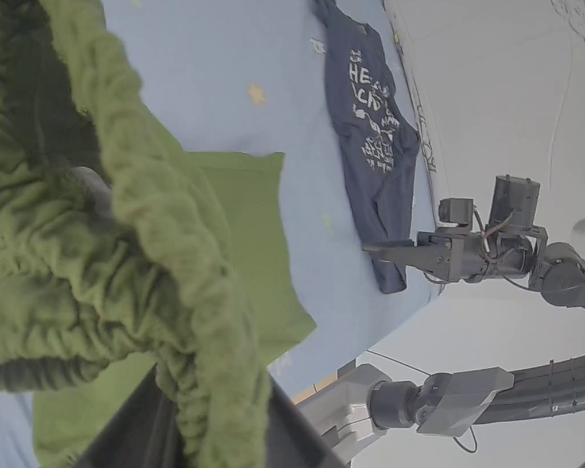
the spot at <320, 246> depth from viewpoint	19.5 in
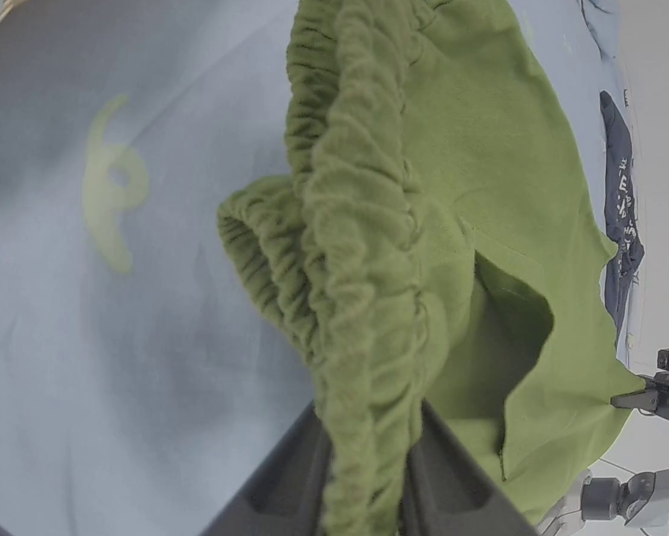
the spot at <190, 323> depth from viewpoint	4.3 in
